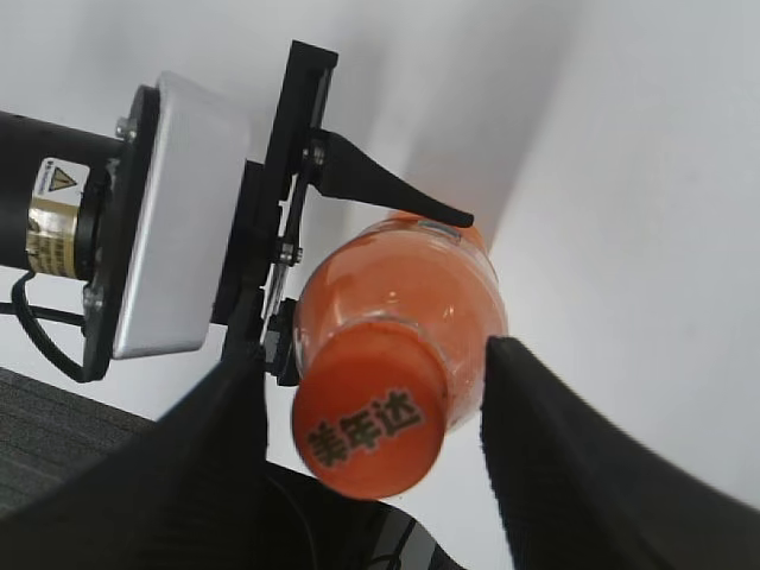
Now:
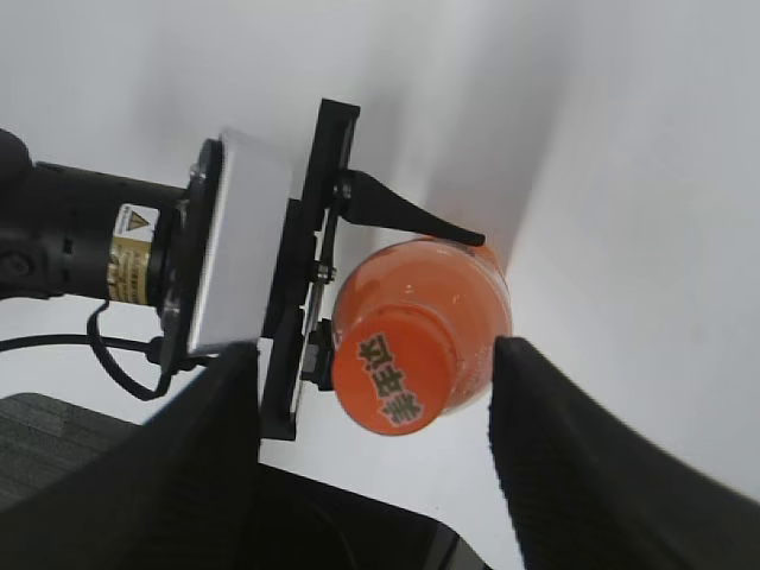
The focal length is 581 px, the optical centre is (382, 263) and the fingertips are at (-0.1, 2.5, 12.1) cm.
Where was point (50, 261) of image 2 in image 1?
out of view
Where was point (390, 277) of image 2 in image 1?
[369, 274]
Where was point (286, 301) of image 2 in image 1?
[243, 283]
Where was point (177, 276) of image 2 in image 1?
[103, 258]
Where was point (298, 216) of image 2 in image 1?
[259, 183]
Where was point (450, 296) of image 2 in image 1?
[441, 309]
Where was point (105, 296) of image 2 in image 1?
[26, 267]
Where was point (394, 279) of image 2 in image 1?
[374, 279]
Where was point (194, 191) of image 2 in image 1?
[125, 152]
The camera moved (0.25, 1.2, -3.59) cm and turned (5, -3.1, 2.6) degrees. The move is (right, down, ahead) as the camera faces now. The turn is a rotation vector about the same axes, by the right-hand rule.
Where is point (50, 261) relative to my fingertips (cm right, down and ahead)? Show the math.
Match in image 1: out of view, so can't triangulate
Depth ≈ 24.5 cm
Right of the camera ≈ -13.8 cm
Down from the camera ≈ -0.1 cm
From the fingertips = (right, down, depth) - fingertips = (-13.8, -0.1, 24.5) - (-0.1, 2.5, 12.1) = (-13.7, -2.6, 12.4) cm
Would closing now pinch that exact spot? no
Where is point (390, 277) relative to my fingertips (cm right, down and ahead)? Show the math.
Match in image 1: (369, 274)
Lens distortion: small
Corrected for the turn = (369, 274) rotated by (-5, 3.1, -2.6) degrees = (402, 325)
Shift in y = 325 - 277 = 48 px
Pixels from centre = 325 - 263 = 62 px
Depth = (focal length × move down - pixels from centre × move ahead) / shift = (581 × 1.2 - 62 × (-3.59)) / 48 = (697.2 - (-222.58)) / 48 = 919.78 / 48 = 19.2 cm
Right of the camera = (x - centre x) × depth / focal length = (390 - 382) × 19.2 / 581 = 0.3 cm
Down from the camera = (y - centre y) × depth / focal length = (277 - 263) × 19.2 / 581 = 0.5 cm
From the fingertips = (right, down, depth) - fingertips = (0.3, 0.5, 19.2) - (-0.1, 2.5, 12.1) = (0.4, -2.0, 7.1) cm
Would closing now pinch that exact spot? no
